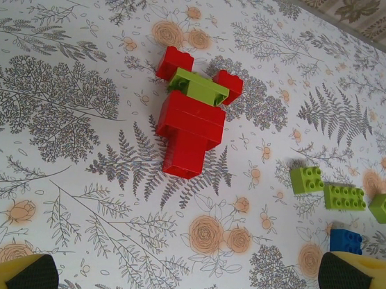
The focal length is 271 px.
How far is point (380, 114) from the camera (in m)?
0.454
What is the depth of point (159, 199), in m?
0.277
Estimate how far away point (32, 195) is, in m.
0.235
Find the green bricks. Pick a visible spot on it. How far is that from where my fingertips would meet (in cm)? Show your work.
Where the fingertips would meet: at (187, 265), depth: about 9.4 cm
Green bricks: at (344, 197), depth: about 35.9 cm
Ahead = object depth - fingertip depth = 35.9 - 9.4 = 26.5 cm
Right of the fingertips: about 21.6 cm
Down from the fingertips: about 0.7 cm
Distance = sqrt(ahead^2 + right^2 + down^2) = sqrt(26.5^2 + 21.6^2 + 0.7^2) = 34.2 cm
